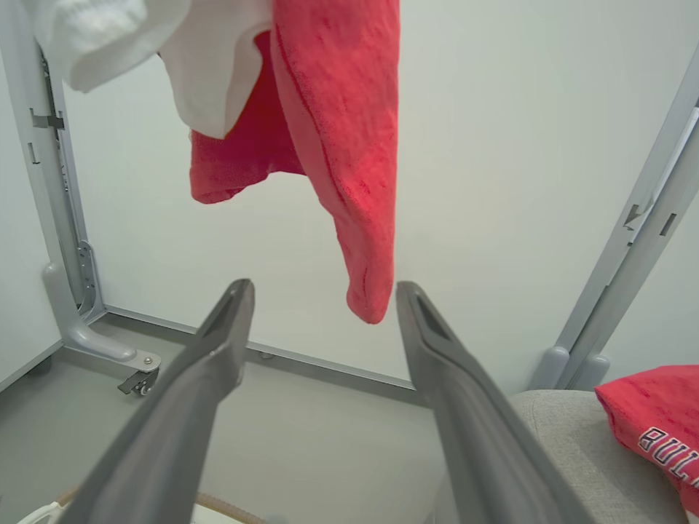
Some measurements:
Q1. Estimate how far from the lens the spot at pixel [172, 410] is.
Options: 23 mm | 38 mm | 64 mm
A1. 64 mm

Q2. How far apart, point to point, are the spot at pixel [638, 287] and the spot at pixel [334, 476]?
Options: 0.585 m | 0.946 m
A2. 0.585 m

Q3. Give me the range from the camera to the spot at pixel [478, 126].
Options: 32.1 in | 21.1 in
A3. 21.1 in

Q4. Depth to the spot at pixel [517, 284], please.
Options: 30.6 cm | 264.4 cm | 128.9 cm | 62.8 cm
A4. 62.8 cm

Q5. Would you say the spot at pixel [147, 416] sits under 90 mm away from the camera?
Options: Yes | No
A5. Yes

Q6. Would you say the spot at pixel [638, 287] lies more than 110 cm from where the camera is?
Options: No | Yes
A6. No

